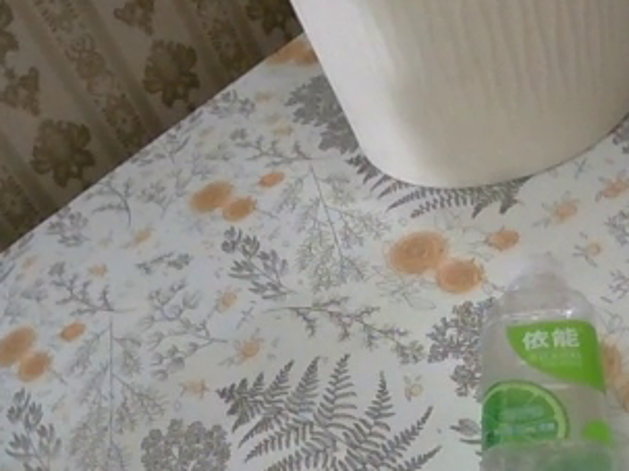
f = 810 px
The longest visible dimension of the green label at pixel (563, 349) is 46 millimetres.
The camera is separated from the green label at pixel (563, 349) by 384 millimetres.
